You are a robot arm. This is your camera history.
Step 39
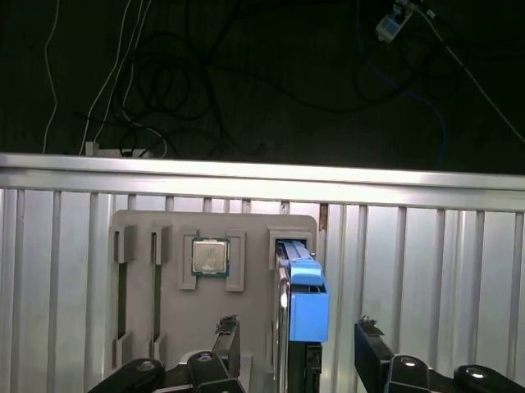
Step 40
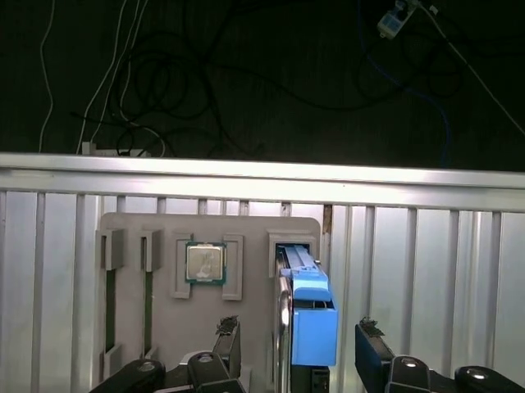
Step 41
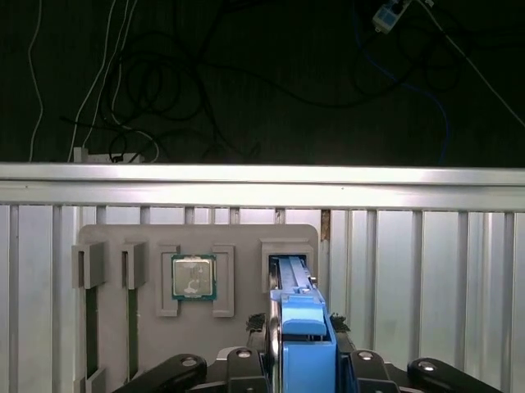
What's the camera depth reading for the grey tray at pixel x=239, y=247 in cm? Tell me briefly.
27.7 centimeters, roughly.

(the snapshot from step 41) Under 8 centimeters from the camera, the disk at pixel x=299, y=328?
Nope.

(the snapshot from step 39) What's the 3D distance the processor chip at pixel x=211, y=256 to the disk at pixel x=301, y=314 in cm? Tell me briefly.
It's about 15.8 centimeters.

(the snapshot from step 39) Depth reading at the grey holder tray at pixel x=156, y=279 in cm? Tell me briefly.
Roughly 32.1 centimeters.

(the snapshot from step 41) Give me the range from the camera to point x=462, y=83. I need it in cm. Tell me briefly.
It's roughly 109.6 centimeters from the lens.

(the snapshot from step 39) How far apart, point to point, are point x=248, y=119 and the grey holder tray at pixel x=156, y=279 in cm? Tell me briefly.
My estimate is 92.2 centimeters.

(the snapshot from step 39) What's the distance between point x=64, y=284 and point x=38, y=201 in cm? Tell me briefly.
Roughly 9.2 centimeters in a straight line.

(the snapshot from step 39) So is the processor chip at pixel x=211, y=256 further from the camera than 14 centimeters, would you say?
Yep.

